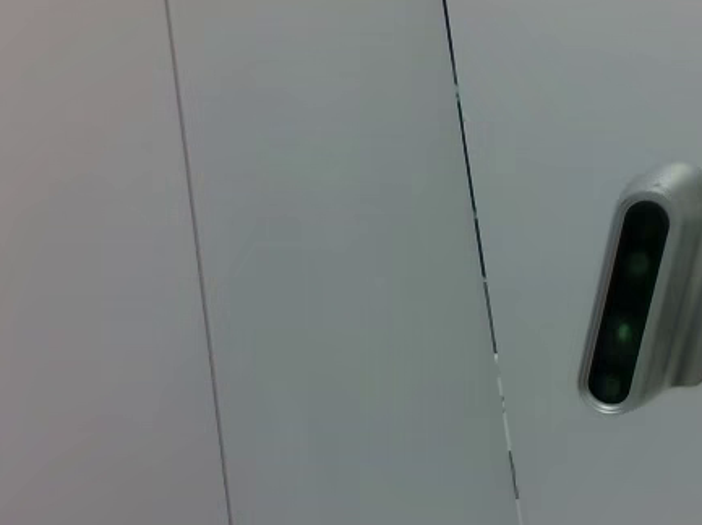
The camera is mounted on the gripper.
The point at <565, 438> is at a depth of 35.5 inches.
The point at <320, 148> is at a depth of 28.9 inches.
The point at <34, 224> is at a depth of 20.1 inches.
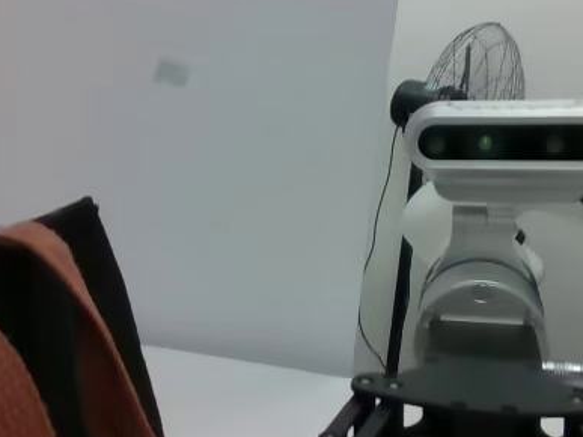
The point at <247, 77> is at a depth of 34.2 inches.
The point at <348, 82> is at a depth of 33.7 inches.
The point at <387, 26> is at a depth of 33.3 inches.
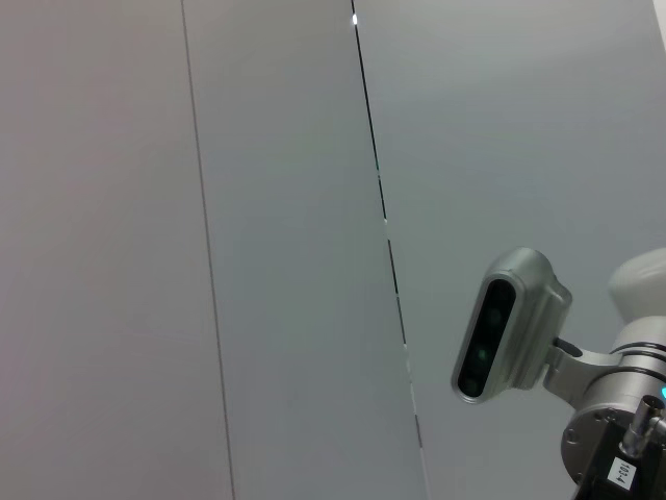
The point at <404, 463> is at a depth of 34.3 inches.
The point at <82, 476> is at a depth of 18.1 inches.
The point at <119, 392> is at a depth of 19.6 inches.
